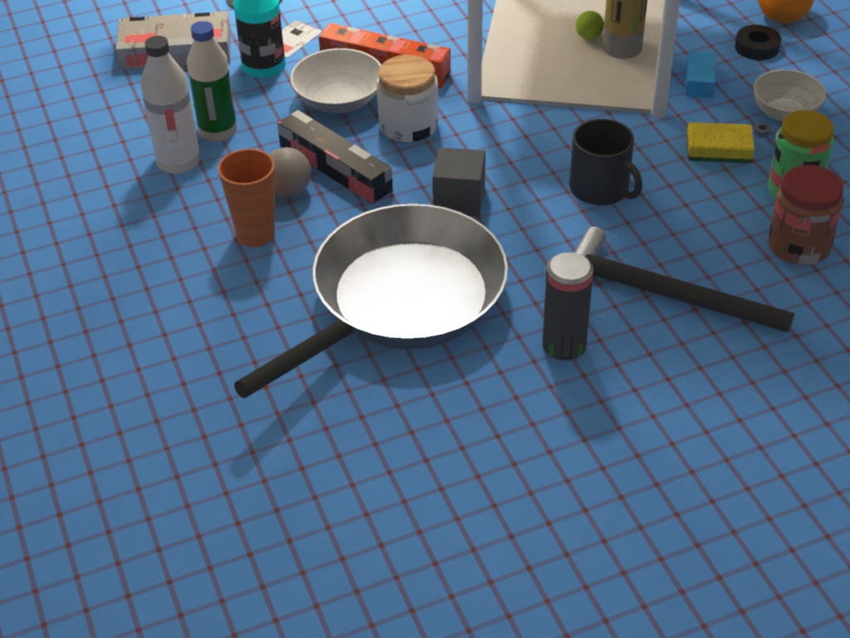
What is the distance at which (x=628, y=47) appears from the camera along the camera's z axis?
2.061 metres

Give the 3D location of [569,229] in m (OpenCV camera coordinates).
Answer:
(0.190, -0.117, 1.819)

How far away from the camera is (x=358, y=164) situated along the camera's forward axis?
185.5 cm

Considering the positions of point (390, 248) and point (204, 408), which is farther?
point (390, 248)

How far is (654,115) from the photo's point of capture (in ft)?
6.498

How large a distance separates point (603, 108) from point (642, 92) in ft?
0.217

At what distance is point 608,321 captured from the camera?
1.699 metres

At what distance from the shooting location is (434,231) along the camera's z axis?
1.795m

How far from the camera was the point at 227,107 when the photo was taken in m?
1.937

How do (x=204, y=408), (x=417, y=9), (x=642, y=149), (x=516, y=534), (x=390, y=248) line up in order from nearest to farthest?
(x=516, y=534) < (x=204, y=408) < (x=390, y=248) < (x=642, y=149) < (x=417, y=9)

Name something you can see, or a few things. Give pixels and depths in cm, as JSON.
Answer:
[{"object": "bottle", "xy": [211, 85], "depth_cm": 189.7}, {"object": "jar", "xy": [407, 99], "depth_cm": 189.5}]

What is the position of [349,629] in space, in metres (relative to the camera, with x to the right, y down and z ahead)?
(-0.077, 0.313, 1.402)

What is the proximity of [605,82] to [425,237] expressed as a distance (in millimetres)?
426

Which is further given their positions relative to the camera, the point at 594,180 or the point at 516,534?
the point at 594,180

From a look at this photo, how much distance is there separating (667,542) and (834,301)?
0.437 metres

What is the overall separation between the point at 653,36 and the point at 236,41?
639 millimetres

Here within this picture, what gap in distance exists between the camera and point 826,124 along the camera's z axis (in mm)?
1784

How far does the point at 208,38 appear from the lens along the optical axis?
6.108 feet
